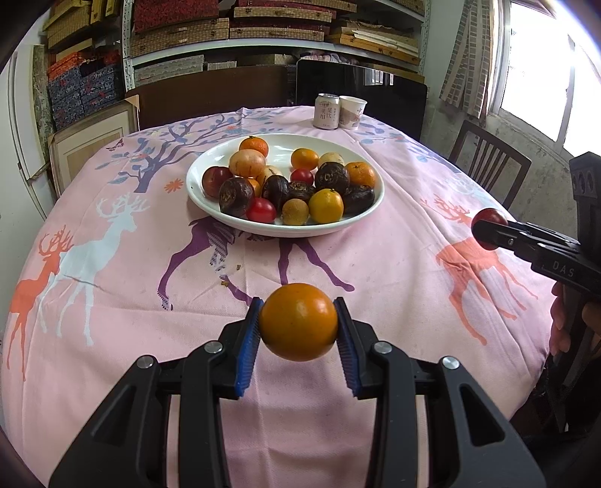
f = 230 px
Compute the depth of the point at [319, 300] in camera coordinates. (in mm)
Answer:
I'd say 99 mm.
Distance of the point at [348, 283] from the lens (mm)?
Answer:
The depth is 205 mm.
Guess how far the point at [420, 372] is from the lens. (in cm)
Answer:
6.6 cm.
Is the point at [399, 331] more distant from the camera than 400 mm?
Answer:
no
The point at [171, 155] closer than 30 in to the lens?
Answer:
yes
